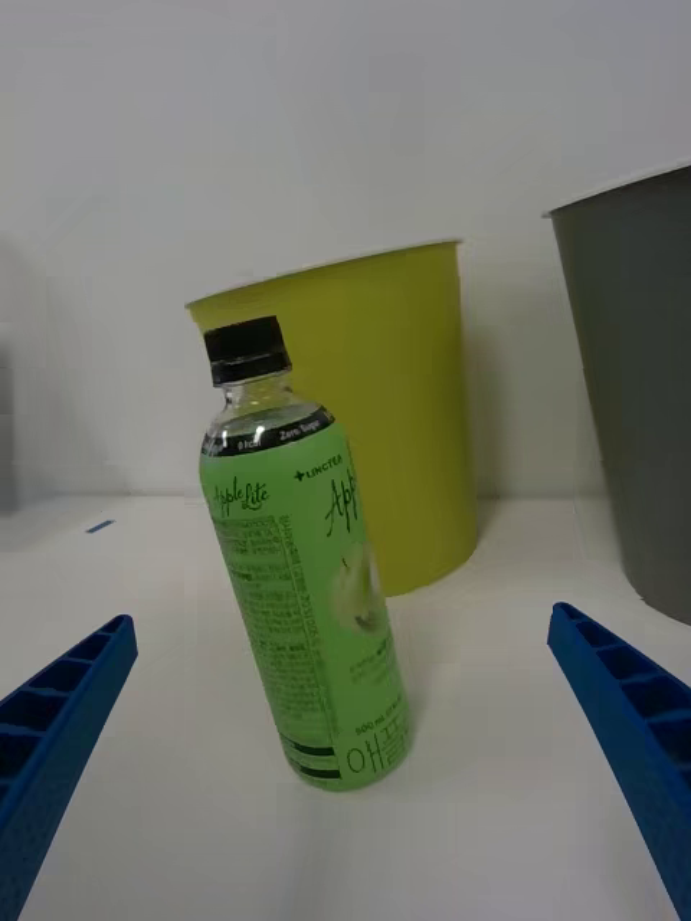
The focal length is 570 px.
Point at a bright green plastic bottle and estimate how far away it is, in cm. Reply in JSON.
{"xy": [304, 577], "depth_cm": 21.9}
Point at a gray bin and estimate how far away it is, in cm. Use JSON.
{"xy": [635, 405], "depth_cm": 28.0}
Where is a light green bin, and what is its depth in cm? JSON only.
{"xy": [386, 416], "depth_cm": 35.9}
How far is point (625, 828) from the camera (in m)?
0.210
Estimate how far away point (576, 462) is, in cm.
49.0
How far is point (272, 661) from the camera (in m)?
0.235
